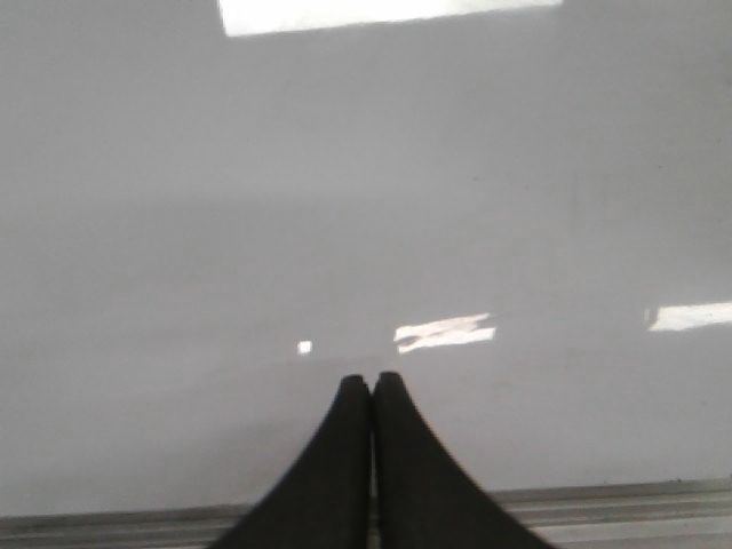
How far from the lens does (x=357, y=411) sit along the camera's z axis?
9.6 cm

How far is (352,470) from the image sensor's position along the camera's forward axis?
0.08 metres

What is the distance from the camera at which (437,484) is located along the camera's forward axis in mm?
74

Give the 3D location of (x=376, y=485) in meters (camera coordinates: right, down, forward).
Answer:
(0.001, 0.038, 0.095)

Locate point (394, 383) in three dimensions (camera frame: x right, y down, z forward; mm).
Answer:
(5, 25, 115)

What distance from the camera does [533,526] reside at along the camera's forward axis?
0.710ft

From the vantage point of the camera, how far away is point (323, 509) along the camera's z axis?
2.71 inches

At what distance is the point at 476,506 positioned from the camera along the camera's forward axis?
0.07 metres

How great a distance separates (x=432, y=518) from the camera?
0.07 m

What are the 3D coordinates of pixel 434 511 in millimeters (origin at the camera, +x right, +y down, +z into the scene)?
(8, 30, 68)

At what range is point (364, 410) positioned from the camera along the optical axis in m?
0.10

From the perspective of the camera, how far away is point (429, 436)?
0.09m
